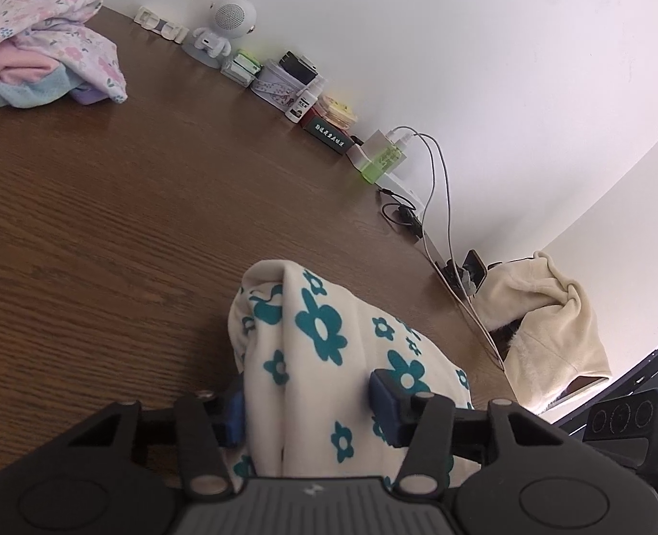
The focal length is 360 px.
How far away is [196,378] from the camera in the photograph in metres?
0.146

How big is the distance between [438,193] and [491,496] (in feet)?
3.139

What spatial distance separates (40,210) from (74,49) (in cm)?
13.8

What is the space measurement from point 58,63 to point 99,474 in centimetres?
25.1

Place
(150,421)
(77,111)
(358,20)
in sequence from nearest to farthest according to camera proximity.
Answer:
(150,421) < (77,111) < (358,20)

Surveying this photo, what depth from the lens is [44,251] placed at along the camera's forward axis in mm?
124

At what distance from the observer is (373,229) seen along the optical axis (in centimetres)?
48.5

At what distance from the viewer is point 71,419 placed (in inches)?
3.64

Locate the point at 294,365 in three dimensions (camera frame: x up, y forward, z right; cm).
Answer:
(-3.4, 12.3, -1.2)

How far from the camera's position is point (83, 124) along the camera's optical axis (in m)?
0.194

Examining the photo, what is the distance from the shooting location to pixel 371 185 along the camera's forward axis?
26.62 inches

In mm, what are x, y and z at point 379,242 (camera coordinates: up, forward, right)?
(33, 465, 66)

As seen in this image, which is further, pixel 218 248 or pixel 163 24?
pixel 163 24

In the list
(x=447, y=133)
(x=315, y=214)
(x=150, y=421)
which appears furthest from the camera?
(x=447, y=133)

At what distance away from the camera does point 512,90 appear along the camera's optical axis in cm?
73.2

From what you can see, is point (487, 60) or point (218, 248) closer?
point (218, 248)

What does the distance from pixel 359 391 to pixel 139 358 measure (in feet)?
0.304

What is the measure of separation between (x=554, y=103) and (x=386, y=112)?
1.705 feet

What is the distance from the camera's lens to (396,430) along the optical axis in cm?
9.9

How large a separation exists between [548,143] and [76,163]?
111.8 cm

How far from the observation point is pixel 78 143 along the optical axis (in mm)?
179

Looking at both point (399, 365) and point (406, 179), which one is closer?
point (399, 365)

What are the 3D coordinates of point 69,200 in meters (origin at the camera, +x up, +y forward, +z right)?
(0.039, 0.151, -0.137)
